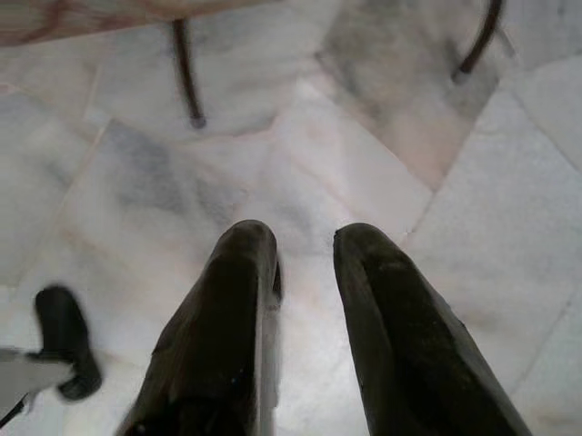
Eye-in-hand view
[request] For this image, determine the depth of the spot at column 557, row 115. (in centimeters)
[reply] 65.6
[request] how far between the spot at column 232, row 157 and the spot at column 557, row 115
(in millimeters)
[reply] 592
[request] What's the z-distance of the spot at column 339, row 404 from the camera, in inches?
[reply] 25.7
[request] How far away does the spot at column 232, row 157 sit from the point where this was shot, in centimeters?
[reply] 63.5
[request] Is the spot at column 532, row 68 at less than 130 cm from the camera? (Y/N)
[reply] Y
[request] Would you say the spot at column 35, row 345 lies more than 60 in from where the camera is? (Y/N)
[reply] N
